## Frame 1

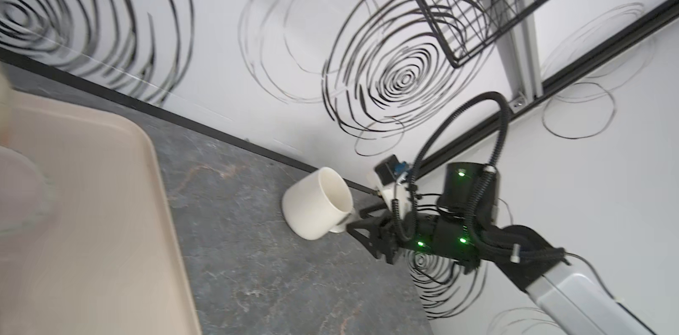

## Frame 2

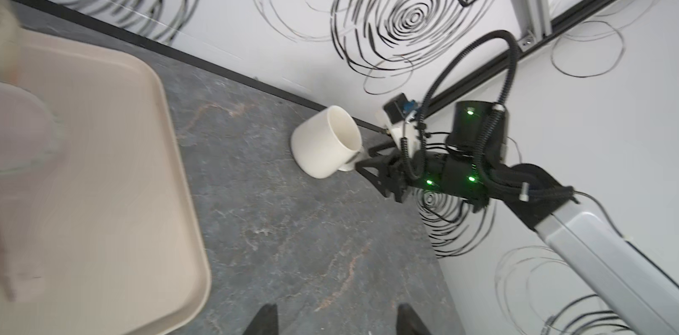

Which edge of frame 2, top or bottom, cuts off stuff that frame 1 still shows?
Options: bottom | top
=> top
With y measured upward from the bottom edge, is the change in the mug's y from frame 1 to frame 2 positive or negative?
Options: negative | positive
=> positive
